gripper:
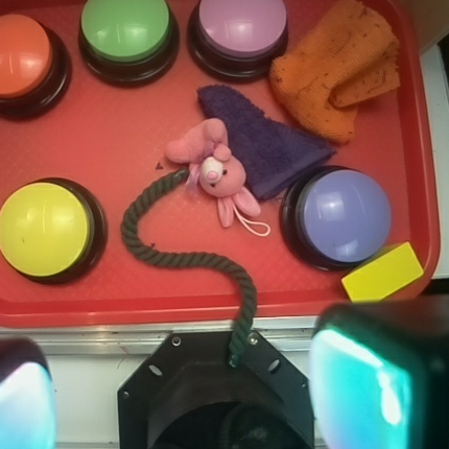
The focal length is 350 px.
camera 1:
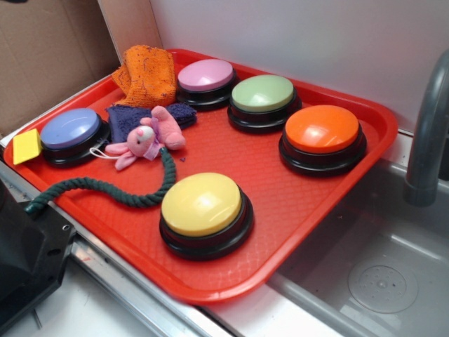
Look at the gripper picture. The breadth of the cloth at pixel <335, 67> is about 96mm.
